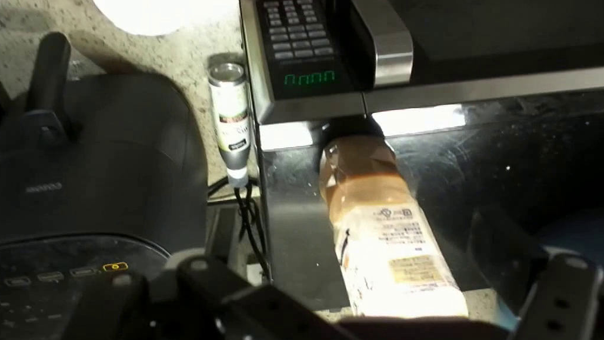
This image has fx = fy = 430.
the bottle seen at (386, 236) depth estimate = 28.1 cm
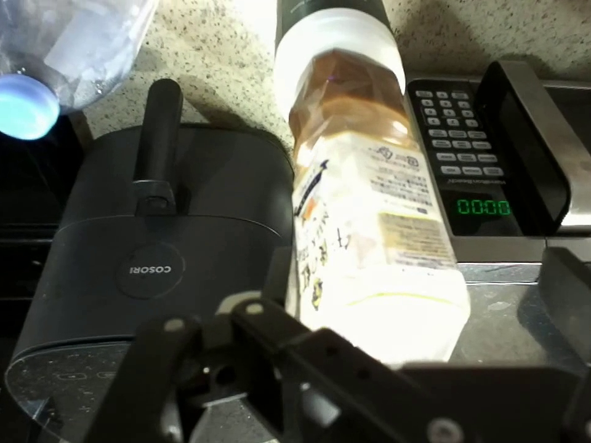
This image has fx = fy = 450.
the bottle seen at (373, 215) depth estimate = 17.9 cm
